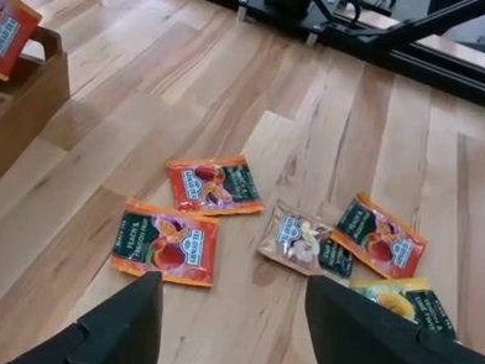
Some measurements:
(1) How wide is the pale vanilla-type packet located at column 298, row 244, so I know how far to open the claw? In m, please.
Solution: 0.076 metres
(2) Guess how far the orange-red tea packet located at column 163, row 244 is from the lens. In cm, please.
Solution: 30.4 centimetres
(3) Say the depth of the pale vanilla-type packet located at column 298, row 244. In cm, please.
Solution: 32.7 centimetres
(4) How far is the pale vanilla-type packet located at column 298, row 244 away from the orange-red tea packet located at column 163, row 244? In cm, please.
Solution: 11.0 centimetres
